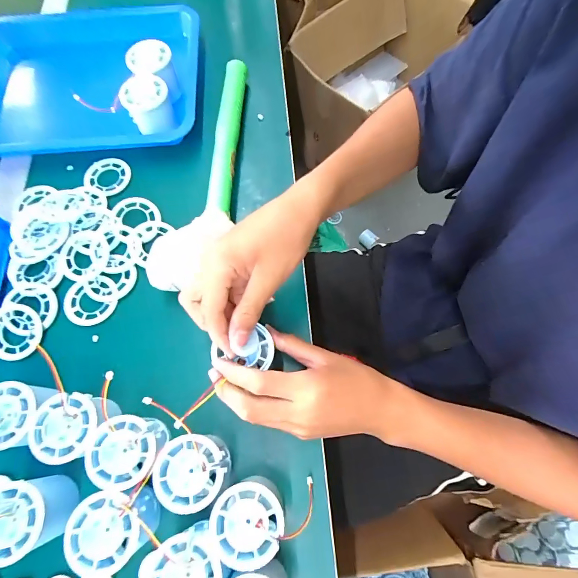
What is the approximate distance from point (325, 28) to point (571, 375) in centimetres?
112.7

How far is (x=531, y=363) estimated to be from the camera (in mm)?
314

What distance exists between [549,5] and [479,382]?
0.361 m

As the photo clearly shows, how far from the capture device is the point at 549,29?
0.661ft

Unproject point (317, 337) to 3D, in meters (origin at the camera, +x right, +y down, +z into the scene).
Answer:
(0.052, 0.088, 0.617)

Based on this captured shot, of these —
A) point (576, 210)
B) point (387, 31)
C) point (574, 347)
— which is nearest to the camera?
point (576, 210)

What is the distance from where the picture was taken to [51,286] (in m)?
0.373

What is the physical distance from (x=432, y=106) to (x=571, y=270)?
0.197m

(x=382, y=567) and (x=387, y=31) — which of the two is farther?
(x=387, y=31)

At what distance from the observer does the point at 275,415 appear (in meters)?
0.270

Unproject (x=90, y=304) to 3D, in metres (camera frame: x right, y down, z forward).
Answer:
(-0.219, 0.017, 0.371)

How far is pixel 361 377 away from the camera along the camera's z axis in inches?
11.61

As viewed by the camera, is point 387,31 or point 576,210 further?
point 387,31

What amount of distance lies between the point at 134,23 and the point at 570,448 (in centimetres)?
75.3

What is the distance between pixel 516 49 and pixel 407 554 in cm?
68.5

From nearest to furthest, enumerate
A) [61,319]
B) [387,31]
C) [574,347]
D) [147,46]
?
1. [574,347]
2. [61,319]
3. [147,46]
4. [387,31]

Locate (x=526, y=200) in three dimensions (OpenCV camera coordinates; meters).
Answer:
(0.186, -0.070, 0.263)

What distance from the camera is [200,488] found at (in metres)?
0.269

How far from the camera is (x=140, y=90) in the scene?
1.328ft

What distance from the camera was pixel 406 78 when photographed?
1216mm

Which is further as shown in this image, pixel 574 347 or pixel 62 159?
pixel 62 159

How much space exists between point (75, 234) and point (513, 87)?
1.433 ft

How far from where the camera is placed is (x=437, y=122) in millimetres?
321
